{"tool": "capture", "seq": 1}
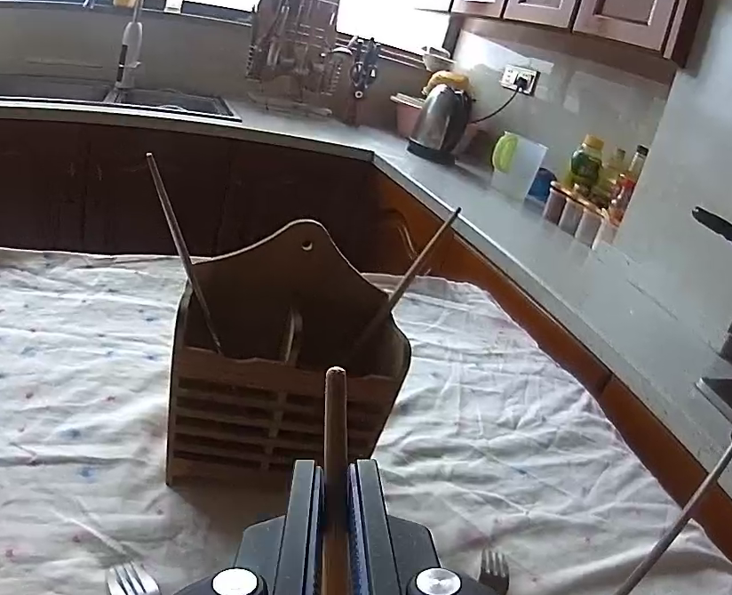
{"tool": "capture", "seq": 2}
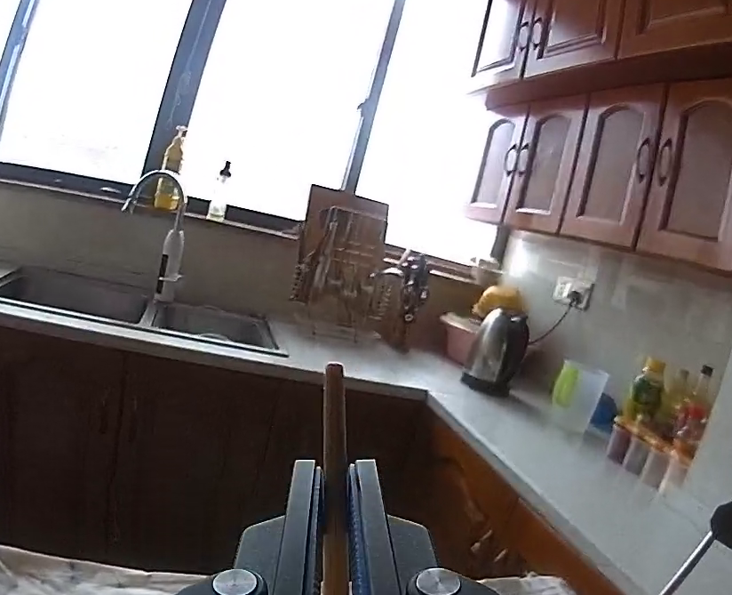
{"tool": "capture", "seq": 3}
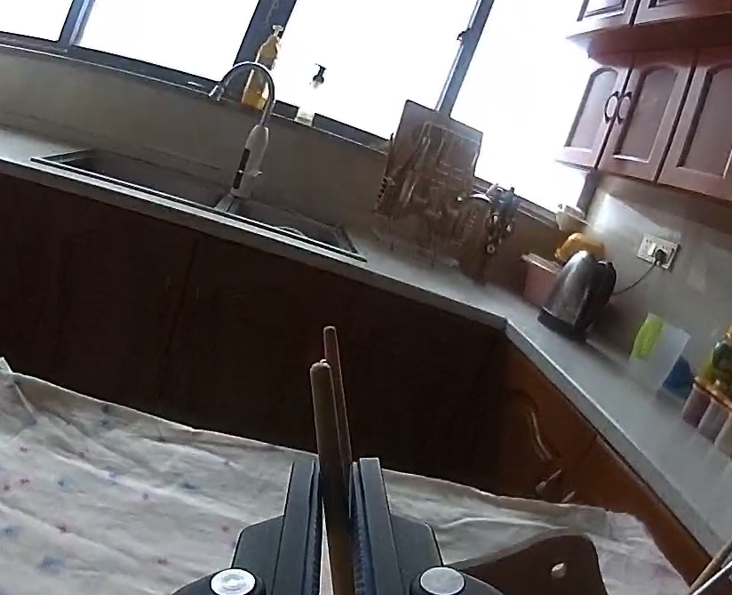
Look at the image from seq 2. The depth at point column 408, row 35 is 1.638 meters.
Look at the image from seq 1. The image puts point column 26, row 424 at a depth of 0.382 meters.
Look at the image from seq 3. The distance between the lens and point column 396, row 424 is 1.137 meters.
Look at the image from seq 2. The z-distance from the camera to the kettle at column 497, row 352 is 1.256 meters.
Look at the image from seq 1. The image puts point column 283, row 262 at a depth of 0.388 meters.
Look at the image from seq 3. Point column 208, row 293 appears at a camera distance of 1.002 meters.
